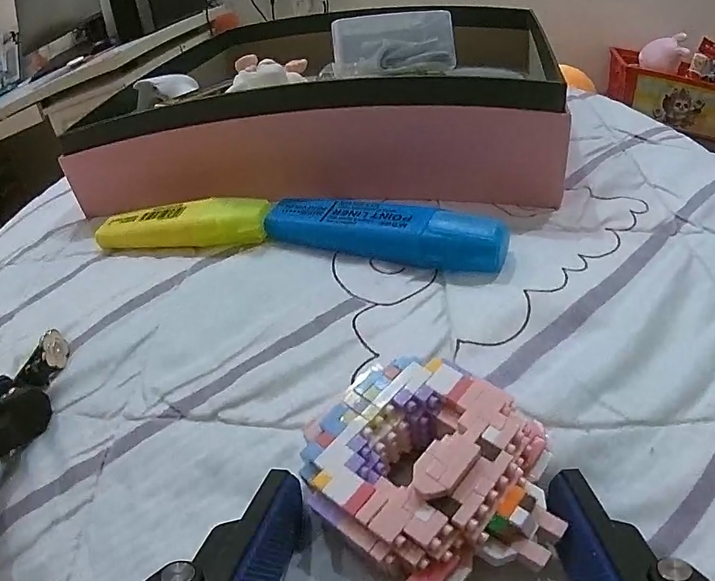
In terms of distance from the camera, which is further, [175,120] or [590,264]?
[175,120]

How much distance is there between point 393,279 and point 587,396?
0.080 metres

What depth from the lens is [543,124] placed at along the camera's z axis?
0.576ft

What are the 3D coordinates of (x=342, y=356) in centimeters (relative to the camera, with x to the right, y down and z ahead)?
(-0.5, 2.0, 14.9)

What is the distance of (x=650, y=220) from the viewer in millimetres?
180

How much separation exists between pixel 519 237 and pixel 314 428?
0.118 meters

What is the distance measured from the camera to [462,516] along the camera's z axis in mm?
85

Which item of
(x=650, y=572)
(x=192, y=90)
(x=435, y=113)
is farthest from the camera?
(x=192, y=90)

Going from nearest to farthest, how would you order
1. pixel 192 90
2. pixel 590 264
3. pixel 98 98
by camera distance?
pixel 590 264 → pixel 192 90 → pixel 98 98

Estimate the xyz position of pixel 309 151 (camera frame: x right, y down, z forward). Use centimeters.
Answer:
(-2.3, -6.4, 21.1)

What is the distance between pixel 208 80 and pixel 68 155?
0.582ft

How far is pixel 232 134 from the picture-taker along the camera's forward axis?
21.4cm

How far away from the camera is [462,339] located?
145mm

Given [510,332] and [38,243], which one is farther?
[38,243]

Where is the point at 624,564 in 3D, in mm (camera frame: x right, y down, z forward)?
(46, 47, 64)

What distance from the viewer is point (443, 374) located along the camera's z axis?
0.112 metres

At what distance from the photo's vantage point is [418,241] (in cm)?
17.0

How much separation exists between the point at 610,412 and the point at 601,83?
1.338 m

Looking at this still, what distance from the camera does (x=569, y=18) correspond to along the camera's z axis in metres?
1.041

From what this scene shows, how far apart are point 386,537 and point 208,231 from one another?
15.9 centimetres

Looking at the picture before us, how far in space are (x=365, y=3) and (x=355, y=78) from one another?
1.227m

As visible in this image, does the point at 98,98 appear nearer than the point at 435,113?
No

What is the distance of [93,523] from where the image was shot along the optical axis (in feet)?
0.375
